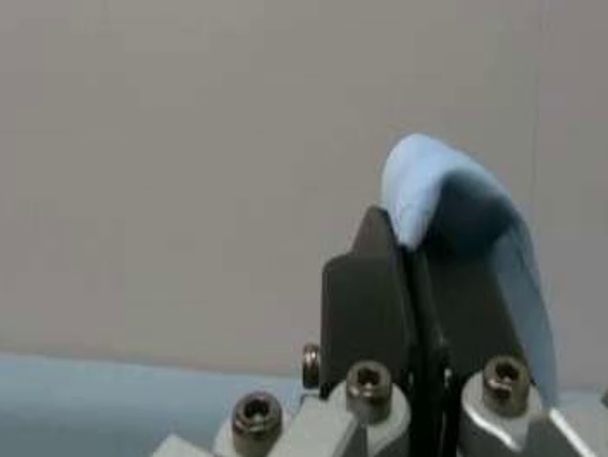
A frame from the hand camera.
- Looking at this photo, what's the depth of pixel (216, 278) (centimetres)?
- about 76.7 cm
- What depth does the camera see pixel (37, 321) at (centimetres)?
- about 81.6 cm
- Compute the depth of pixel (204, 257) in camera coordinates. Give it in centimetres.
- about 77.0 cm
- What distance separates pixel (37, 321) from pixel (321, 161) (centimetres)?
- about 44.1 cm
